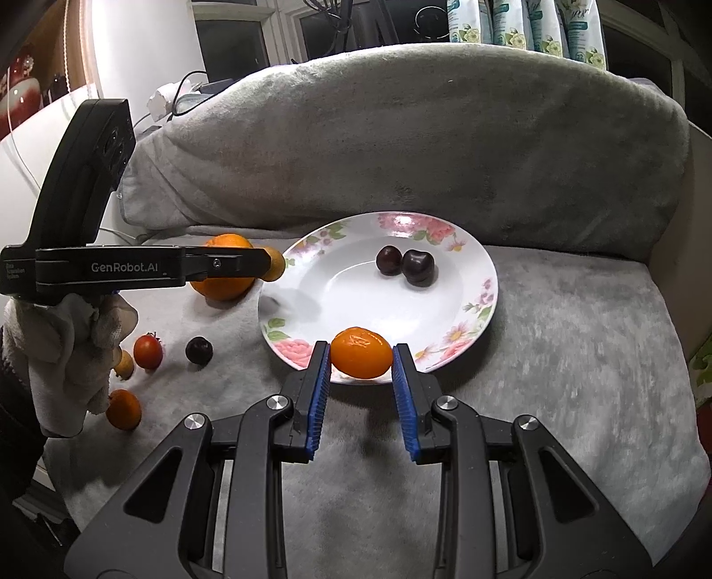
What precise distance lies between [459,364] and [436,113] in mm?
193

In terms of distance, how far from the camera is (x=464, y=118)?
18.3cm

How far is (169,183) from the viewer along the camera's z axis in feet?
1.139

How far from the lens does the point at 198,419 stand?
63 mm

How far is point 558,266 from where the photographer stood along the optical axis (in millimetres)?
209

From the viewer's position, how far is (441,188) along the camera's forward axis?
0.234m

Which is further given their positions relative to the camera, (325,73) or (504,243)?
(504,243)

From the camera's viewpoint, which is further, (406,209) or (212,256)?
(406,209)

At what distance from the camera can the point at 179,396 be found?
178 millimetres

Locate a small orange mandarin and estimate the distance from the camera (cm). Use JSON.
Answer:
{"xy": [360, 359], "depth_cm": 11.4}

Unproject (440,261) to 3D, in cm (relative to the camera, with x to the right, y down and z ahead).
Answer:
(7.0, -1.7, 22.5)

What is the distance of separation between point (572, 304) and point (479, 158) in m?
0.147

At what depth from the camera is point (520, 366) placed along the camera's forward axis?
153mm

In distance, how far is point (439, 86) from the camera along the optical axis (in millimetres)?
172

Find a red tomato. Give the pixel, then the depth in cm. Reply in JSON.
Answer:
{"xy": [148, 352], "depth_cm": 19.5}

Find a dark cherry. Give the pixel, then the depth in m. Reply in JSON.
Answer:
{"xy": [200, 350], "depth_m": 0.194}

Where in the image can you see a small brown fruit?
(125, 365)

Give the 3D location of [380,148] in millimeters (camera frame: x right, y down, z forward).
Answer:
(20, -117, 221)

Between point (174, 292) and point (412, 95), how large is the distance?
1.105 feet

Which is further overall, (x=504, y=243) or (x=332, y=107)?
(x=504, y=243)

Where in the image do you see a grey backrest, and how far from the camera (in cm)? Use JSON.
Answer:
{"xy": [401, 147], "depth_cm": 21.6}

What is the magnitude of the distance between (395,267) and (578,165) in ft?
0.644
